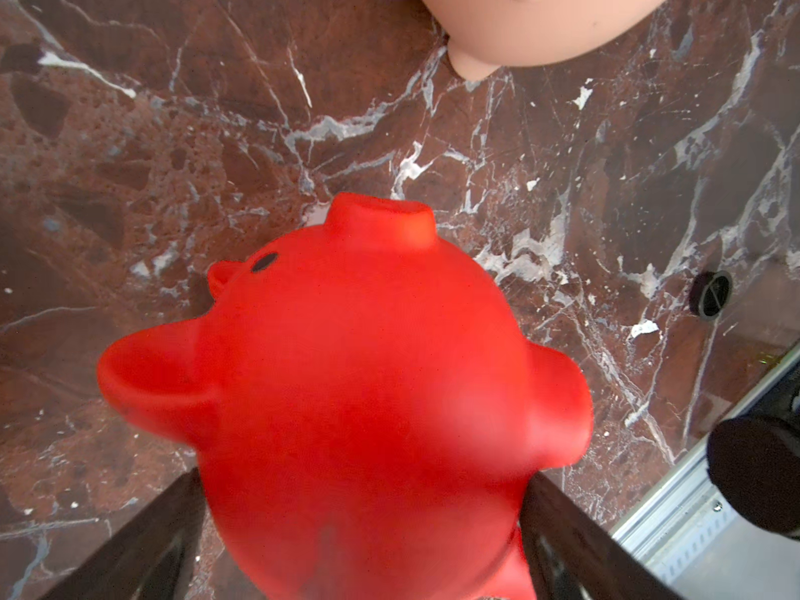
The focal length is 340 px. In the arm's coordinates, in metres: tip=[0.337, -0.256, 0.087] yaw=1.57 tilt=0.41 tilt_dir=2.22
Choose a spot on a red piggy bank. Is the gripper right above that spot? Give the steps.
Red piggy bank: pixel (363, 397)
Spot straight below the gripper: (359, 488)
Offset right in the picture: about -0.006 m
Offset up in the picture: about 0.037 m
Picture right, in the arm's axes = (cos(yaw), sin(yaw)) = (cos(1.57), sin(1.57)) = (0.001, 1.000)
Picture up, in the arm's axes = (-sin(yaw), cos(yaw)) = (-1.000, 0.001)
Move = offset right * picture right + offset up * picture up = -0.006 * (0.001, 1.000) + 0.037 * (-1.000, 0.001) = (-0.037, -0.006) m
Goal = tip + move = (0.337, -0.256) + (-0.037, -0.006) = (0.300, -0.262) m
Distance to move = sqrt((-0.037)^2 + (-0.006)^2) = 0.037 m
Lined up (within 0.02 m)? 0.037 >= 0.02, so no
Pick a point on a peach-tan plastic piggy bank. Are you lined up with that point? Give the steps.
Peach-tan plastic piggy bank: pixel (513, 31)
Spot straight below the gripper: (359, 488)
Offset right in the picture: about 0.057 m
Offset up in the picture: about 0.122 m
Picture right, in the arm's axes = (cos(yaw), sin(yaw)) = (cos(1.57), sin(1.57)) = (0.001, 1.000)
Picture up, in the arm's axes = (-sin(yaw), cos(yaw)) = (-1.000, 0.001)
Move = offset right * picture right + offset up * picture up = 0.057 * (0.001, 1.000) + 0.122 * (-1.000, 0.001) = (-0.122, 0.057) m
Goal = tip + move = (0.337, -0.256) + (-0.122, 0.057) = (0.215, -0.199) m
Distance to move = sqrt((-0.122)^2 + 0.057^2) = 0.135 m
Lined up (within 0.02 m)? 0.135 >= 0.02, so no
